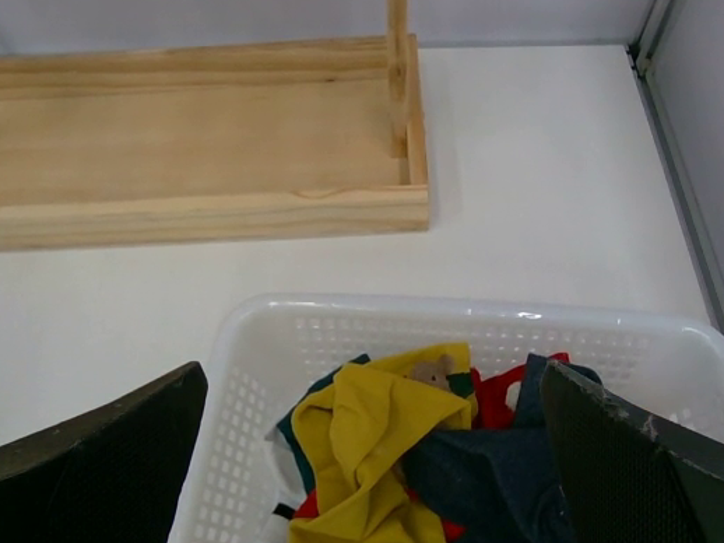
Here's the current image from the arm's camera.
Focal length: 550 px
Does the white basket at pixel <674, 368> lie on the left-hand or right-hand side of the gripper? Right
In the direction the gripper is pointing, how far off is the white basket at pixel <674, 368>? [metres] Approximately 0.122 m
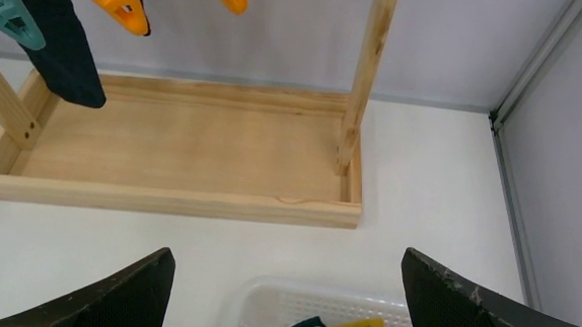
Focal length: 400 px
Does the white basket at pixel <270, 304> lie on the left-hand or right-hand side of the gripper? Left
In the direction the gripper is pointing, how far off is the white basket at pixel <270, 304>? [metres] Approximately 0.128 m
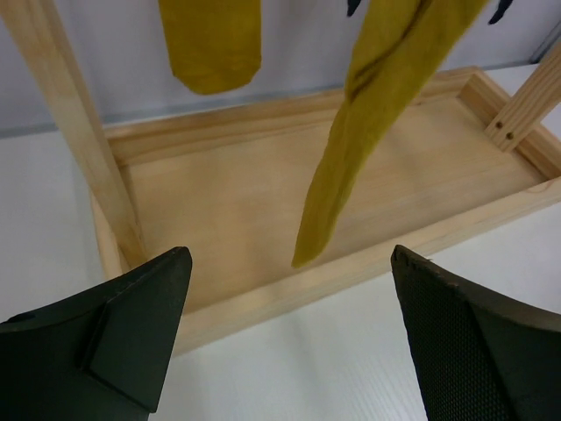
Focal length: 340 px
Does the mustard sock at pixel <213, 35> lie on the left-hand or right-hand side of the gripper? Left
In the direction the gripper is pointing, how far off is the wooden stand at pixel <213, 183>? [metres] Approximately 0.196 m
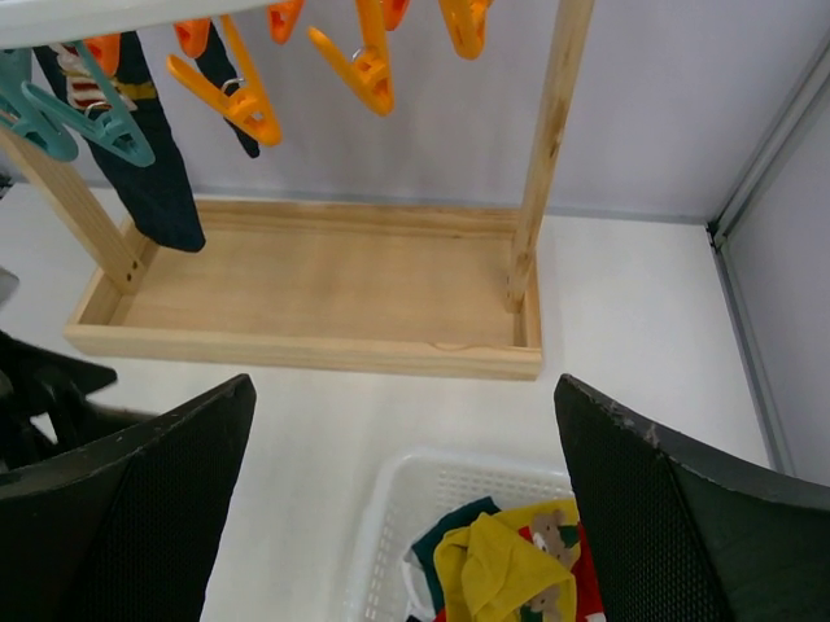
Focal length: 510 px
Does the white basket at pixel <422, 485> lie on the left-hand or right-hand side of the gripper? Right
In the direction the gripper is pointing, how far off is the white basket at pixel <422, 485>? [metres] Approximately 0.099 m
